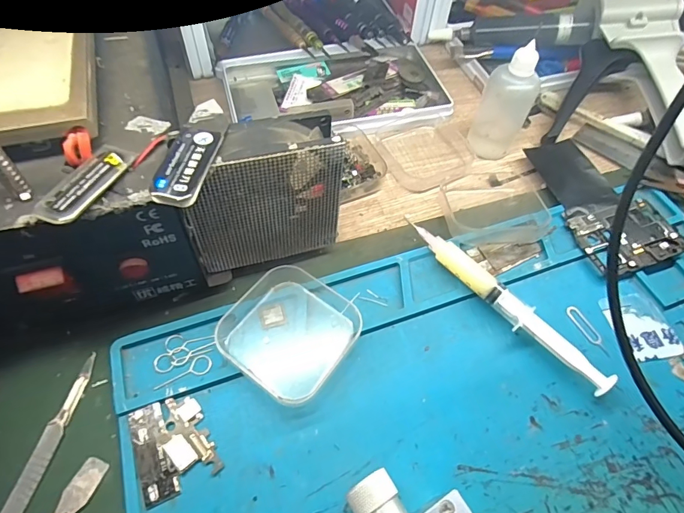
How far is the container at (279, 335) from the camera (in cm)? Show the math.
Edge pixels: (324, 283), (250, 379)
Physical size: about 6.6 cm
Size in pixels = sqrt((324 - 250)^2 + (379 - 283)^2) = 121 px
Focal length: about 420 px
Depth = focal length * physical size / size in pixels = 420 * 6.6 / 121 = 22.9 cm
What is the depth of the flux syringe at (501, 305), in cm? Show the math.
Edge pixels: (405, 218), (612, 386)
Physical size: about 15.4 cm
Size in pixels = sqrt((612 - 405)^2 + (386 - 218)^2) = 267 px
Depth = focal length * physical size / size in pixels = 420 * 15.4 / 267 = 24.2 cm
